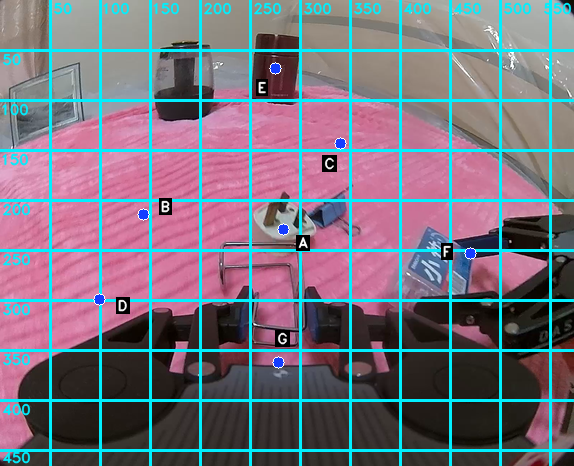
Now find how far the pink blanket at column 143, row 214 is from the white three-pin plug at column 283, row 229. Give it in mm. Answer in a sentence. My estimate is 134 millimetres.
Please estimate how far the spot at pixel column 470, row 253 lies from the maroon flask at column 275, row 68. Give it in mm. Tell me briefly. Around 568 millimetres, point to point.
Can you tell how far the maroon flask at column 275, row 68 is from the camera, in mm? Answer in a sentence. I'd say 552 millimetres.
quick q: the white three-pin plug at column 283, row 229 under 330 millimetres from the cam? yep
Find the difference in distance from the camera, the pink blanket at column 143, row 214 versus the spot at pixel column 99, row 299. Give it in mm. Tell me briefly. 73 millimetres.
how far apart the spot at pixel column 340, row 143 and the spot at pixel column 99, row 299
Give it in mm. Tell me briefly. Approximately 393 millimetres.
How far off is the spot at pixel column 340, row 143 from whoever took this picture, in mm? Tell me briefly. Approximately 414 millimetres.
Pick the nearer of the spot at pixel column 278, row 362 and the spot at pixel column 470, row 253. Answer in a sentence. That's the spot at pixel column 278, row 362.
